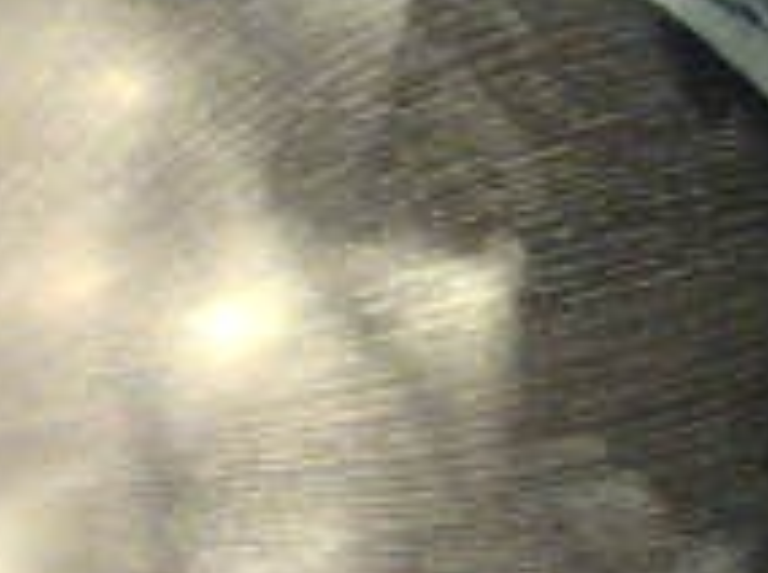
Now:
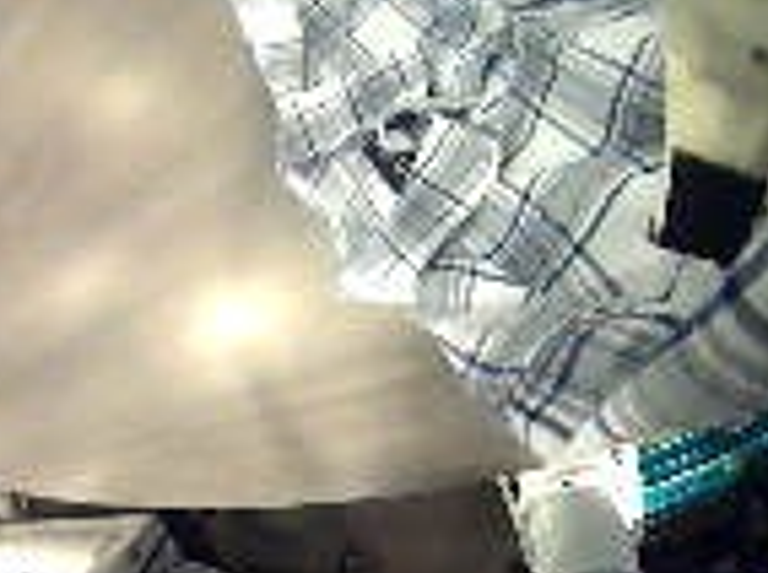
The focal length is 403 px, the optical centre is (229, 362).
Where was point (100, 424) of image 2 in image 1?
out of view
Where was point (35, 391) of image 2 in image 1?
out of view
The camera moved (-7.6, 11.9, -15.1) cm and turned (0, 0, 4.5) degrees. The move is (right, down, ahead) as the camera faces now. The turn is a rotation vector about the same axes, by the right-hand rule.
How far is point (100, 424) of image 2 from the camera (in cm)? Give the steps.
In image 1: out of view, so can't triangulate
Depth ≈ 46.1 cm
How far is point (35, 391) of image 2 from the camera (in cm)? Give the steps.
In image 1: out of view, so can't triangulate
Depth ≈ 50.7 cm
